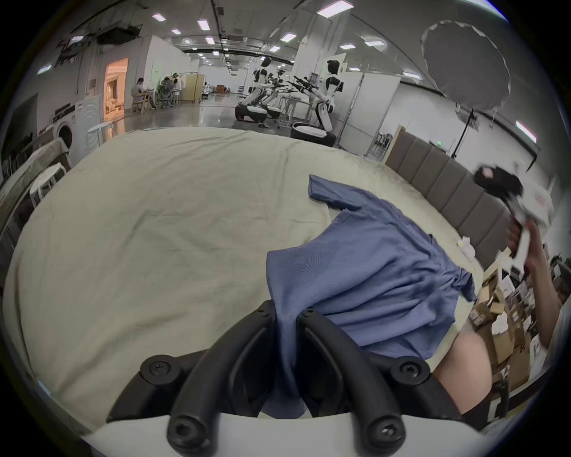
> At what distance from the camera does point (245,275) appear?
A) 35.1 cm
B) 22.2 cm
B
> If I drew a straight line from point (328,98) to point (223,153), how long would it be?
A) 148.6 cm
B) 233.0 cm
B
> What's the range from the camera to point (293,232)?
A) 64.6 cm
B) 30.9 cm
B
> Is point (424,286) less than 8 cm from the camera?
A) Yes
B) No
B
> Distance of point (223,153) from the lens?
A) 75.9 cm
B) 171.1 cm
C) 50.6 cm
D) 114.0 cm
C
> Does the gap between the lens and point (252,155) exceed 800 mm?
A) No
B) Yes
A
